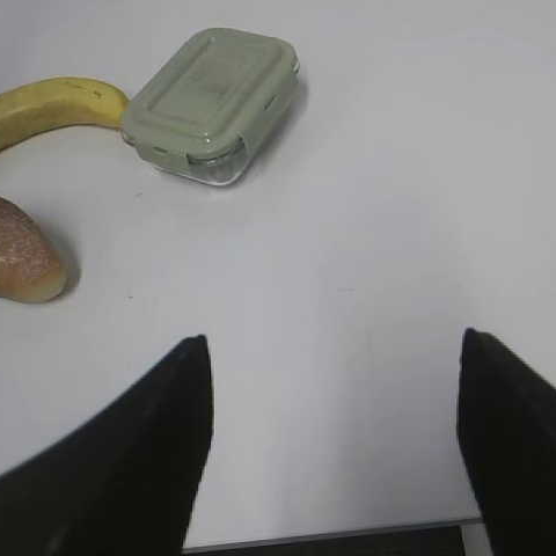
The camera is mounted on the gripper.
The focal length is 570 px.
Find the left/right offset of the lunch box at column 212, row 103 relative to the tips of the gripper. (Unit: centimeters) left 8.5 cm
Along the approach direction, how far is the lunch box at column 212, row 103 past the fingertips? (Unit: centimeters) 34.1 cm
